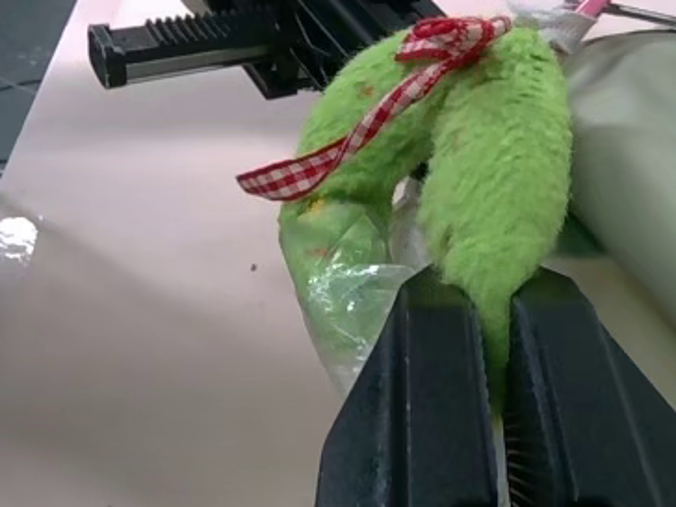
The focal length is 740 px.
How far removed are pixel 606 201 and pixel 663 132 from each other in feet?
0.05

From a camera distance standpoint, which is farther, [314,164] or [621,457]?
[314,164]

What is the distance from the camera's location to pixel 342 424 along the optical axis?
72 mm

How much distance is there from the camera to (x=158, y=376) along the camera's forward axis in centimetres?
27.1

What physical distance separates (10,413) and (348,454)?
9.05 inches

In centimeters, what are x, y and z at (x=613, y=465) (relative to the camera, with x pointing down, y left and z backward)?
(1.8, -2.4, -6.3)

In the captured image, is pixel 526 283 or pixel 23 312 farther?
pixel 23 312

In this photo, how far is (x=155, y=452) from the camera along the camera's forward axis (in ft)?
0.82

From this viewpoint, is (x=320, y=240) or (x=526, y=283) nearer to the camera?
(x=526, y=283)

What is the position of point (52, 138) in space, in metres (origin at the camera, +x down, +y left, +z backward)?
(-0.057, 0.139, -0.369)

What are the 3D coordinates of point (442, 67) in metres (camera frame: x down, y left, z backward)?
(-0.026, -0.014, -0.099)

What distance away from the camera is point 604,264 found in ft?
0.37

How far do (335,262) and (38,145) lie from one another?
292mm

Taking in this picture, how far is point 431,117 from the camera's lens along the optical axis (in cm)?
10.4

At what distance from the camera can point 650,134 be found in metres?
0.11

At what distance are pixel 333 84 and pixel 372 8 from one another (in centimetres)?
5.9

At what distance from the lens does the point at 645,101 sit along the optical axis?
0.11 metres

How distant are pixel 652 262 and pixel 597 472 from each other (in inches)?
2.07

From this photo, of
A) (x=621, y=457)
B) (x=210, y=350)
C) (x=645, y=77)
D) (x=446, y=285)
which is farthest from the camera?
(x=210, y=350)

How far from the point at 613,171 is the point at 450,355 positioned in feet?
0.17

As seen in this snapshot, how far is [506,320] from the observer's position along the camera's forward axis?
8.4cm

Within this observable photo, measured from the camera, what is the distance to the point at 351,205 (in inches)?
4.63

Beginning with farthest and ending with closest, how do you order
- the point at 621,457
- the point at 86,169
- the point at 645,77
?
the point at 86,169, the point at 645,77, the point at 621,457
